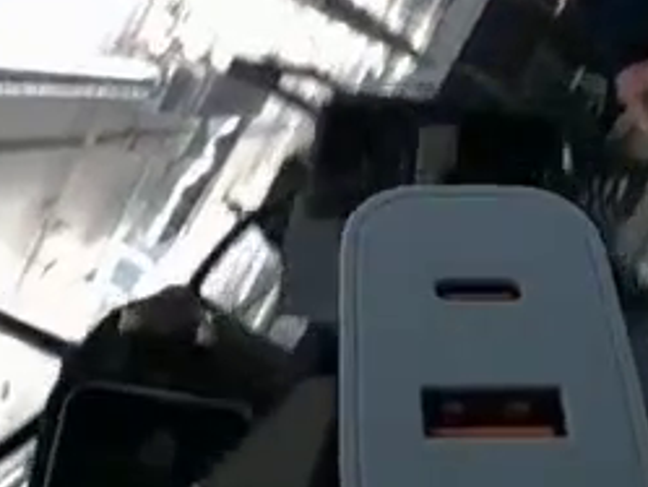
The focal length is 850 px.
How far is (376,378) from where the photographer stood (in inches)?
3.00

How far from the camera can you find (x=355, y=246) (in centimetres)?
8.6

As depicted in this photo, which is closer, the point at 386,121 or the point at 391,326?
the point at 391,326

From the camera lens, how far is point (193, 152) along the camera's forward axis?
4.845 metres

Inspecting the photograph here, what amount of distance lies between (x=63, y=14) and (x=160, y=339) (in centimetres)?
343.7

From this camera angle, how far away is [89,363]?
0.188 meters

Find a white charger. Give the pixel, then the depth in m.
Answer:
(487, 415), 0.076 m

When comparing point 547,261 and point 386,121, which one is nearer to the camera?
point 547,261

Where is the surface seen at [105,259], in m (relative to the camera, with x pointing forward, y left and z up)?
(4.675, 1.177, -0.088)

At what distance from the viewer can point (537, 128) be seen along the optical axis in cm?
19.6

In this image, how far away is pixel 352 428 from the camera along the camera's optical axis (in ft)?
0.239

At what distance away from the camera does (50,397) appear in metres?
0.183

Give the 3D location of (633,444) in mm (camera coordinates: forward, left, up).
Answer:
(70, -27, -17)

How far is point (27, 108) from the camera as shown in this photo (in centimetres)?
369.7

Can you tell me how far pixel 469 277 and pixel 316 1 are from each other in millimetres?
4179

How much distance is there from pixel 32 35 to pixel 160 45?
0.792m
